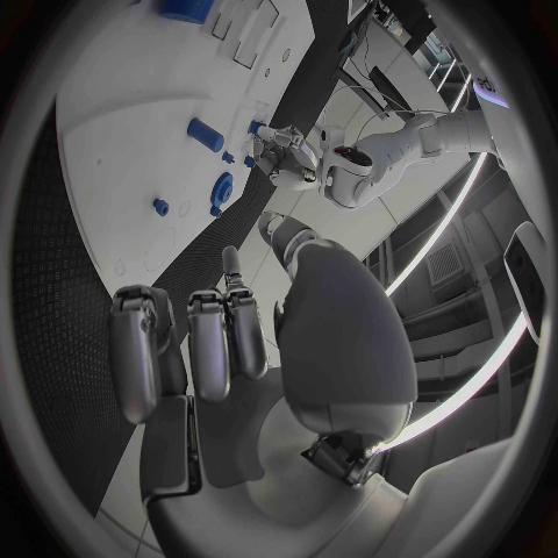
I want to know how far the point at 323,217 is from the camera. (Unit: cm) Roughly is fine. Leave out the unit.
157
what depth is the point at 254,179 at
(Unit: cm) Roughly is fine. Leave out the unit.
51
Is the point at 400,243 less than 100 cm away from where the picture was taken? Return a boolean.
false
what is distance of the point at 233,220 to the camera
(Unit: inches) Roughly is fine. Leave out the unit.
22
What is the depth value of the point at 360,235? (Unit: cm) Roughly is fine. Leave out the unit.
150
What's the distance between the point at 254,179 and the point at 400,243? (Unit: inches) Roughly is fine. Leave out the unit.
125
